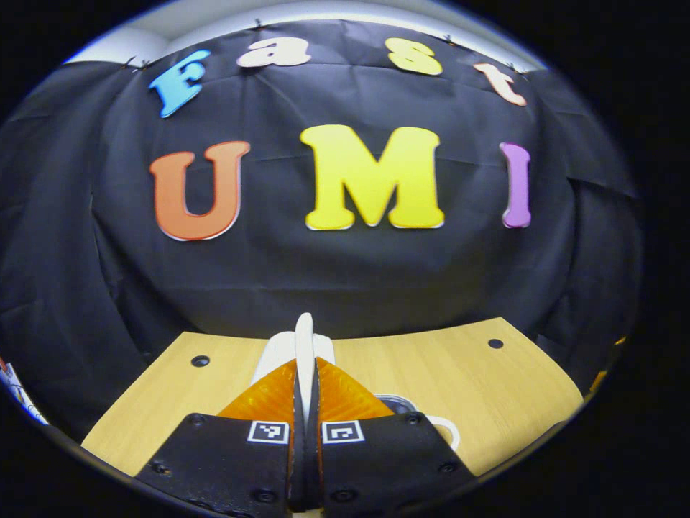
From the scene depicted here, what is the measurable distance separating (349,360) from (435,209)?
486 mm

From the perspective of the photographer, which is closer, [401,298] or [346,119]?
[346,119]

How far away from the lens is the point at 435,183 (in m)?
0.54

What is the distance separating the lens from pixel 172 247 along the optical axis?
0.52 meters

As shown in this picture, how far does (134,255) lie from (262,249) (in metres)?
0.44

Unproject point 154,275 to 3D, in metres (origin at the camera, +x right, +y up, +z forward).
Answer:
(-0.572, -0.054, 0.519)

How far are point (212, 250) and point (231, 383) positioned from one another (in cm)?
38.9

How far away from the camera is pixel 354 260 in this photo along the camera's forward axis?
0.57 m

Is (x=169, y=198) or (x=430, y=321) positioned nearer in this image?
(x=169, y=198)

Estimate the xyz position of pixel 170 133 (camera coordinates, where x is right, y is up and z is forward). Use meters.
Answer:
(-0.503, 0.444, 0.443)

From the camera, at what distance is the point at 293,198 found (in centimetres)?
52.9

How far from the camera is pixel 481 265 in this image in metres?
0.61

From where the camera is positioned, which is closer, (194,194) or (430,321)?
(194,194)

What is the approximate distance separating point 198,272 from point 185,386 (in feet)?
1.16

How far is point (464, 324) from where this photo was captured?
2.194 feet

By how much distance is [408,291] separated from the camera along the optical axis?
60.8 centimetres

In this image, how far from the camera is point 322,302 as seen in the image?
1.953 ft

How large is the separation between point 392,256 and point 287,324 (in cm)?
35.2

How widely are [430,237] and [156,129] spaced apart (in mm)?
915

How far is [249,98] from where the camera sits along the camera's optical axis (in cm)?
45.6

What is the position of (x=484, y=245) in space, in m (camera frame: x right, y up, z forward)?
(0.416, 0.045, 0.589)
